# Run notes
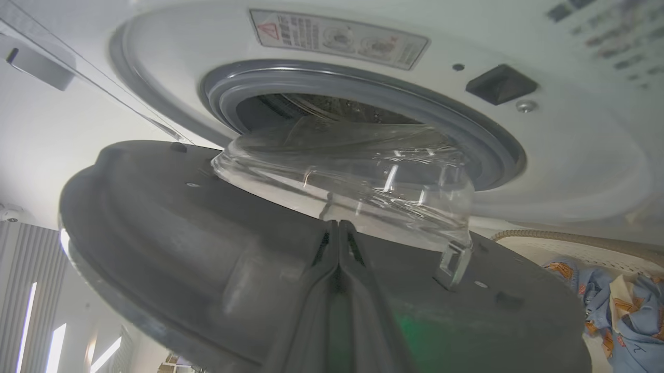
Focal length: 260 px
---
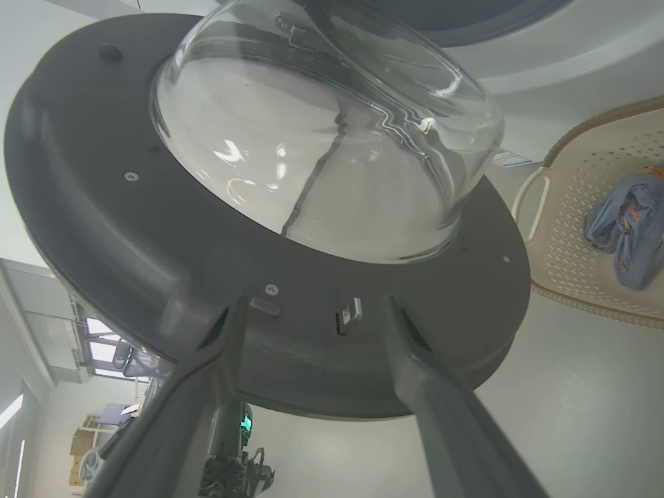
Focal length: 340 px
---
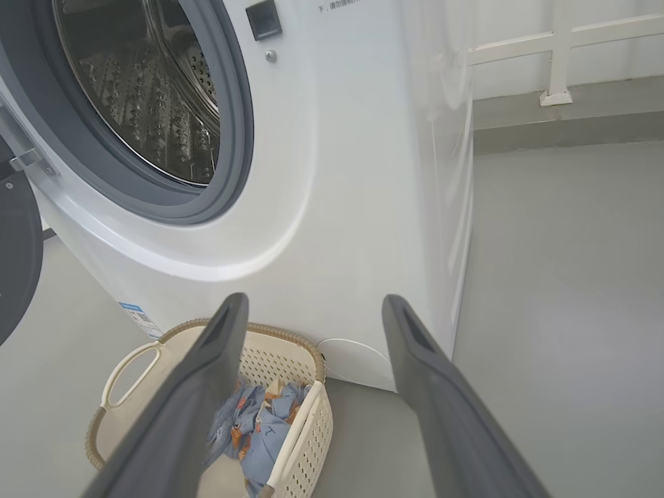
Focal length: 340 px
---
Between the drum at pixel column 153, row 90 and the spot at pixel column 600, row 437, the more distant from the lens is the drum at pixel column 153, row 90.
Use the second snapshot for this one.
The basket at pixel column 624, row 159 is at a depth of 49.1 cm.
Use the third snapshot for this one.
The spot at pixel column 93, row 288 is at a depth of 100.8 cm.
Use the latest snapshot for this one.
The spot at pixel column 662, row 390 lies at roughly 42.0 cm from the camera.
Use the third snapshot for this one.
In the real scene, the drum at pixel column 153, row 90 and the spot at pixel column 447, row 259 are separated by 62.8 cm, point to point.
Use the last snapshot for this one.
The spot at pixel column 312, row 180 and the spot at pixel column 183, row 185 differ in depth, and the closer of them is the spot at pixel column 312, row 180.
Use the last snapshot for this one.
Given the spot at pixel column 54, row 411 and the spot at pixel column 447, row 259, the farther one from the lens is the spot at pixel column 54, row 411.
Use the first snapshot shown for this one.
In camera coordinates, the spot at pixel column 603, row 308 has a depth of 35.4 cm.
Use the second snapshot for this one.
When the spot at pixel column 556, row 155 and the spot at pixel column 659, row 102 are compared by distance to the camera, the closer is the spot at pixel column 659, row 102.
